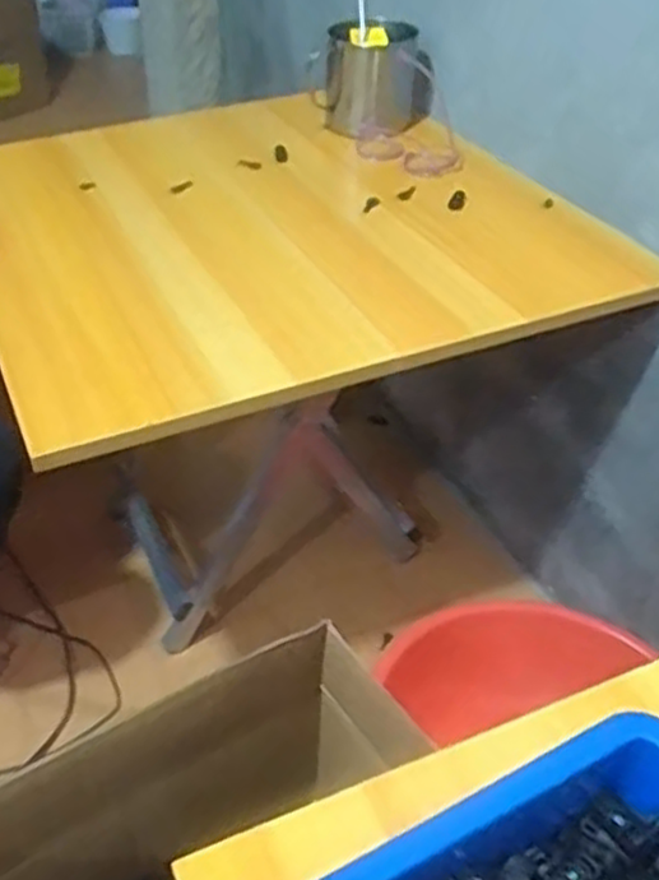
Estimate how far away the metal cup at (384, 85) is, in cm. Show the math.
Edge pixels: (372, 18), (372, 135)
Physical size ≈ 14.6 cm
Size in pixels = 135 − 18 = 117 px
Focal length ≈ 870 px
Depth = focal length × physical size / size in pixels = 870 × 14.6 / 117 = 108.6 cm
